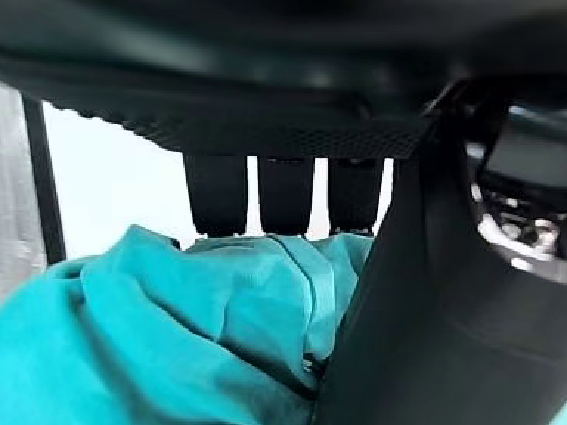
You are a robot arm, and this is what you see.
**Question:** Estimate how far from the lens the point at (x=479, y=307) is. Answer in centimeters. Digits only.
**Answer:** 6.0

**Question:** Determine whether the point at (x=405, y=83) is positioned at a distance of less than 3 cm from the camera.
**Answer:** no

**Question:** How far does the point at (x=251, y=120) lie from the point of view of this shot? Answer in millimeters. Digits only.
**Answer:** 75

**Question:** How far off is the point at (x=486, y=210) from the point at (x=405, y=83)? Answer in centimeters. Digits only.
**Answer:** 2.1

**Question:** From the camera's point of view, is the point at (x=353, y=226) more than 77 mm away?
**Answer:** yes

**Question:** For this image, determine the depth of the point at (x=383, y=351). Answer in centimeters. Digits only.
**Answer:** 7.3

